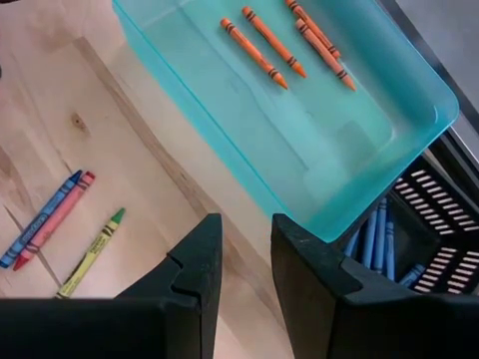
Needed: the hand-frame displacement taking the fingertips to the black basket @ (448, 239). Answer in mm. A rough figure will do. Leave out the unit. Use signs: + is right and down and forward.
(+204, +107, +169)

Quick one: fingertip distance to the blue crayon @ (7, 259) (mm)? A rough figure will do. Leave out the unit.
222

The yellow-green crayon @ (102, 238) — how far ahead of the fingertips along the approach axis (mm)? A rough figure will do. Leave out the unit.
129

Would moving the gripper 100 millimeters in its pointing direction leave it still before the teal translucent plastic tray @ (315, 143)?
Yes

What's the horizontal offset of the yellow-green crayon @ (102, 238) from the tool tip in this view (mm)? A rough figure will do. Leave out the unit. Count right as positive.
-106

Follow the gripper's pointing line: does it get within 40 millimeters of the teal translucent plastic tray?
No

